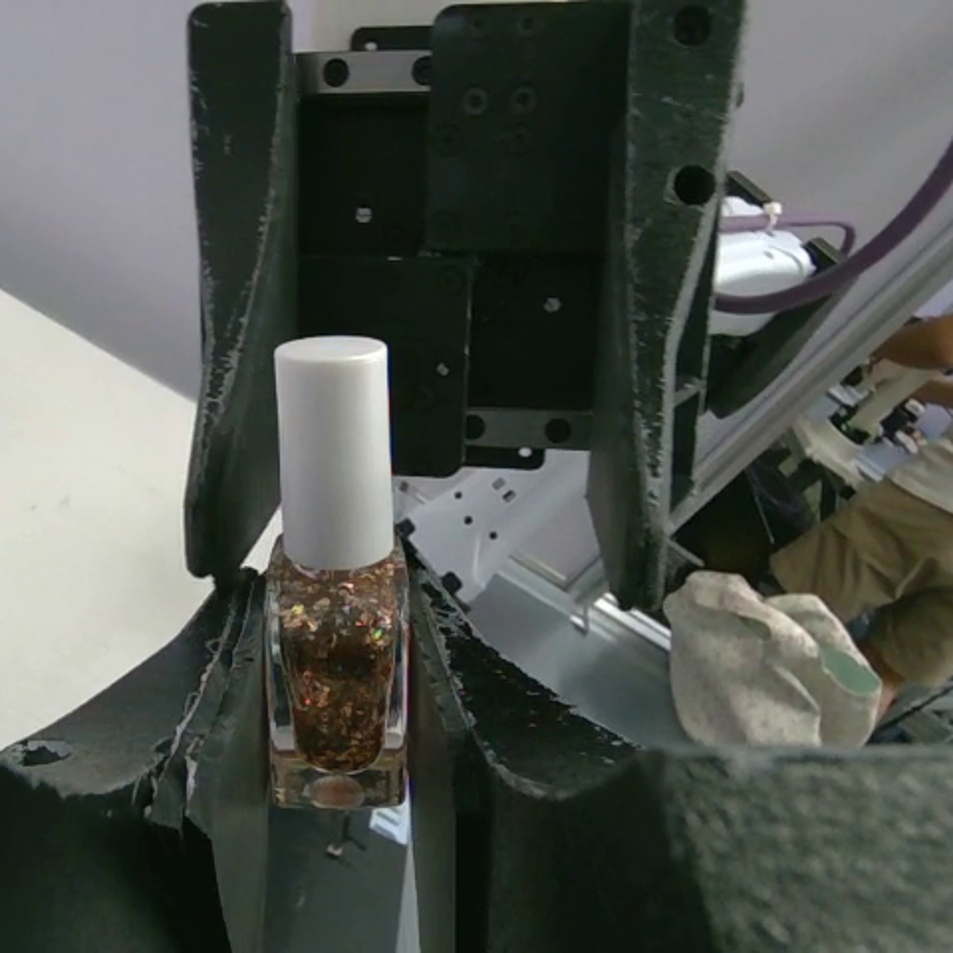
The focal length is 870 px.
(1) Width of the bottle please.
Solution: About 0.021m.
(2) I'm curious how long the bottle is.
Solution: About 0.071m.
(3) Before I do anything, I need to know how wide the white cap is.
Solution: About 0.016m.
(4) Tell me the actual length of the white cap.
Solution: About 0.033m.
